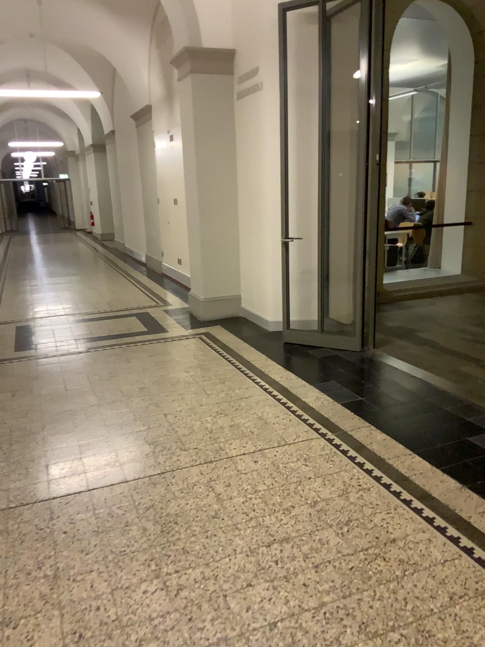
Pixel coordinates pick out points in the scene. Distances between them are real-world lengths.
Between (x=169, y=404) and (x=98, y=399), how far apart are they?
1.86 feet

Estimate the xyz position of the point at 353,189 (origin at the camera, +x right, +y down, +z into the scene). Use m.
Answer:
(1.02, -1.15, 4.86)

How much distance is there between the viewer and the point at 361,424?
3502mm

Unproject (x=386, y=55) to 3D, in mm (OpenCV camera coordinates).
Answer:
(1233, -2215, 4535)

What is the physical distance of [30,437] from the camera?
11.4 feet

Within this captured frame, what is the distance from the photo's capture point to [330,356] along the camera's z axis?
4.91 m

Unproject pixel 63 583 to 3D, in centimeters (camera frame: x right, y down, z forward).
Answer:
(-72, 108, 216)

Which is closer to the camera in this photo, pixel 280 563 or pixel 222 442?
pixel 280 563

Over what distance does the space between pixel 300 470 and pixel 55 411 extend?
1896 millimetres

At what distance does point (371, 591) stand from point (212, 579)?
0.63m

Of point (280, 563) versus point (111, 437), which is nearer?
point (280, 563)

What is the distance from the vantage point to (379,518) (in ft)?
8.24

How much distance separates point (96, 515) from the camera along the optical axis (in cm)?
261

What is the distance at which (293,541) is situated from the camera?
2.38 m

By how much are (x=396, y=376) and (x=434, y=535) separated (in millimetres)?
2058

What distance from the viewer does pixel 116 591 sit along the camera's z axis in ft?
6.92

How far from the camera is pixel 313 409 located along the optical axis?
378 centimetres

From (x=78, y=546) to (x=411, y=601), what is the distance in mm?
1423

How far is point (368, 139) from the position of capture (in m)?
4.64

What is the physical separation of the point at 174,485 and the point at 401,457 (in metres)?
1.30
